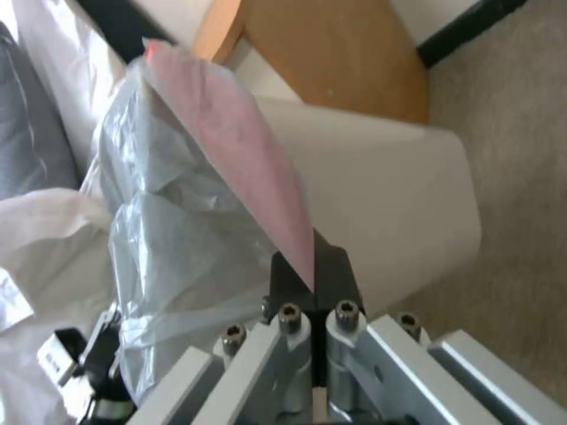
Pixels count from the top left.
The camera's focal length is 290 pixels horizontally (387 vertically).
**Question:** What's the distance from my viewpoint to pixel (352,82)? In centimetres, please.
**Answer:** 46.3 cm

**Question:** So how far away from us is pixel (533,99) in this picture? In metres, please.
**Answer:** 0.481 m

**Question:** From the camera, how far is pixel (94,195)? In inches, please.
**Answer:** 24.1 in

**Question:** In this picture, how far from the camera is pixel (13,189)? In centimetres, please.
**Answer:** 63.2 cm

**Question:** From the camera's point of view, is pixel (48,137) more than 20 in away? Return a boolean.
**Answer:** true

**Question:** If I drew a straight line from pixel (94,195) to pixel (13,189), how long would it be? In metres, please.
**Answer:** 0.193 m

